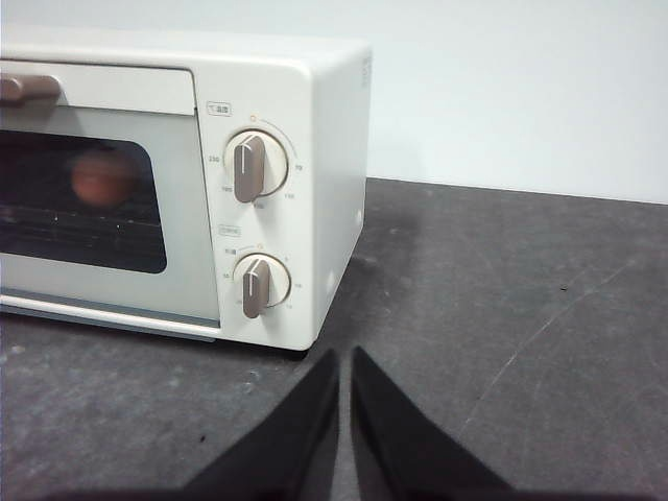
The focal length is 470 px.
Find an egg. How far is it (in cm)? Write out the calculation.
Pixel: (105, 176)
Edge pixels: (104, 150), (104, 208)
Apparent size = 208 − 150 = 58 px
Actual size ≈ 3.7 cm
Distance = focal length × actual size ÷ apparent size = 470 × 3.7 ÷ 58 = 30.0 cm
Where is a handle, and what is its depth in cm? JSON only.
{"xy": [19, 89], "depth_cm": 23.8}
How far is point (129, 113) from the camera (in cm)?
26.2
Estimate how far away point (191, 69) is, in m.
0.245
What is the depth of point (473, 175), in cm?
68.1
